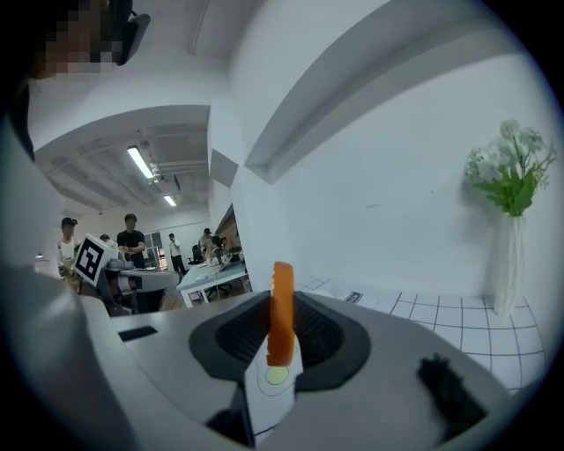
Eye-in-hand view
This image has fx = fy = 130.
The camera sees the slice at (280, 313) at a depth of 10.2cm.
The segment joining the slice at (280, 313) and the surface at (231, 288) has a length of 273.9cm.
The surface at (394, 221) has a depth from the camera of 31.6cm.
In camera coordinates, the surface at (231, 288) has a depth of 235.0cm.
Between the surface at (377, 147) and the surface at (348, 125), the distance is 13.2cm.
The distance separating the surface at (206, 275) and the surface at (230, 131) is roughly 121.4cm.
